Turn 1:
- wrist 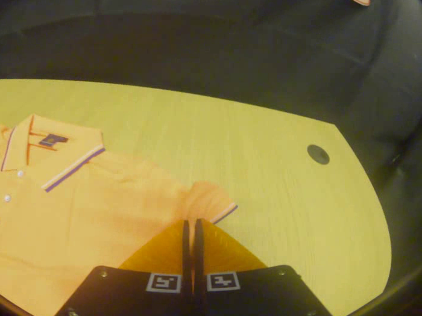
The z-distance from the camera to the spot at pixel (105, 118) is 26.8 cm.
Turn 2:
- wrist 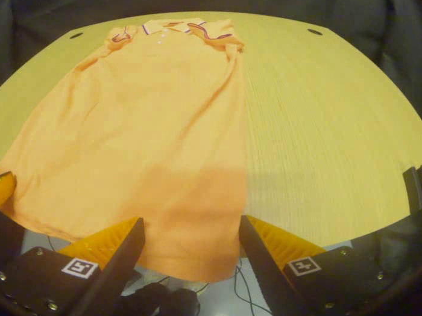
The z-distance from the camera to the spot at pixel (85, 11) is 43.4 cm.
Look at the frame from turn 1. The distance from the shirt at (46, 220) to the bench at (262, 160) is 29.6 cm.
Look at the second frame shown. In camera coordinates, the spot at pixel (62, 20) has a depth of 41.2 cm.
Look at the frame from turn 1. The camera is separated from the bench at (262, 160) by 27.9 cm.
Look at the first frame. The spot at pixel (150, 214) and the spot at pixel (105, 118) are 19.2 cm apart.
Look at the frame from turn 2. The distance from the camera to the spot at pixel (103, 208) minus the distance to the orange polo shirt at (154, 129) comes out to -4.8 cm.
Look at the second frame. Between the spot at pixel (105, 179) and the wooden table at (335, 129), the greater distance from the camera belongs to the wooden table at (335, 129).
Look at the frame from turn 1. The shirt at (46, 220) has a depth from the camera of 13.9 cm.
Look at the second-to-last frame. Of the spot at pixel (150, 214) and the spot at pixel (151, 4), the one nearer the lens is the spot at pixel (150, 214).
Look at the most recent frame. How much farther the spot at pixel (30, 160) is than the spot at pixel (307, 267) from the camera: 9.2 cm.
